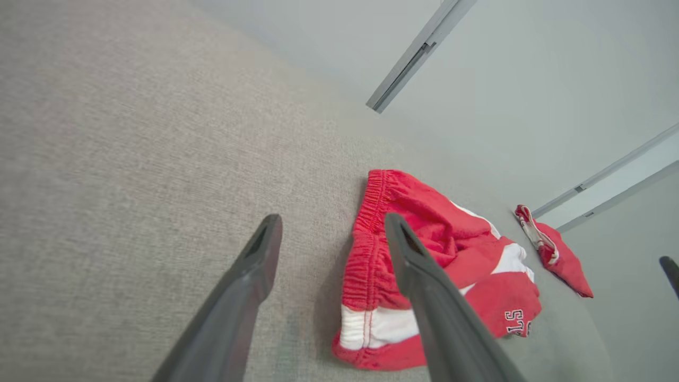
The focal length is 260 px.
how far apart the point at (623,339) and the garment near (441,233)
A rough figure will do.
The distance is about 1183 millimetres.

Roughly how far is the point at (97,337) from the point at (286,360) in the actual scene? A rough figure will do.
The distance is about 90 millimetres.

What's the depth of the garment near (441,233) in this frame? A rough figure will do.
It's about 227 millimetres away.

